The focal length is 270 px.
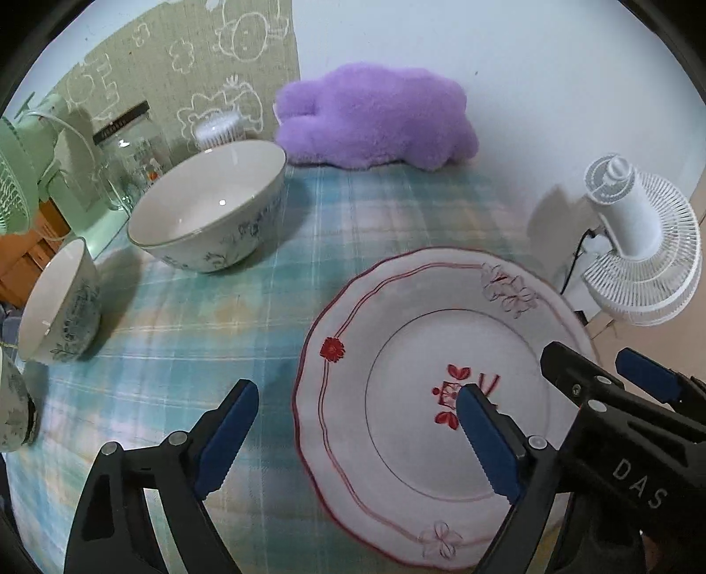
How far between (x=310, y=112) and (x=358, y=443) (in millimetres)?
301

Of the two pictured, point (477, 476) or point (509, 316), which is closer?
point (477, 476)

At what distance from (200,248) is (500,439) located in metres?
0.17

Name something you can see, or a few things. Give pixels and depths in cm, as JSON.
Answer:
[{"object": "tabletop", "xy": [212, 318], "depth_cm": 17.2}, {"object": "plate", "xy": [441, 398], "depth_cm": 13.6}]

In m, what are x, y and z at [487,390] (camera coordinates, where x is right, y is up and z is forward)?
(0.075, -0.047, 0.137)

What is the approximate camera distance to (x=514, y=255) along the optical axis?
19.5cm

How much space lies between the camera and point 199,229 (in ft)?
0.40

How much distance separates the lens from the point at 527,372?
0.14m

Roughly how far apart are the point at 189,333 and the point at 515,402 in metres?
0.22

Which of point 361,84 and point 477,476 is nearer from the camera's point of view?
point 477,476

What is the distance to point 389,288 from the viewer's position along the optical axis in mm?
148

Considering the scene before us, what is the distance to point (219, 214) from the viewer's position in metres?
0.20

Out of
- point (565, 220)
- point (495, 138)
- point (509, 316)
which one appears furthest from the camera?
point (565, 220)

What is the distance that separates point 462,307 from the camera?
0.16 metres

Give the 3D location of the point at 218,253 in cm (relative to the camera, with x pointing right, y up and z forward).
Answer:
(-8.3, 3.3, 14.7)

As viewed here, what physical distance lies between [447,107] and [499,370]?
0.26 m

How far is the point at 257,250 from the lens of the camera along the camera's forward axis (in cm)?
20.5

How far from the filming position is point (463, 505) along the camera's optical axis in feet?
0.33
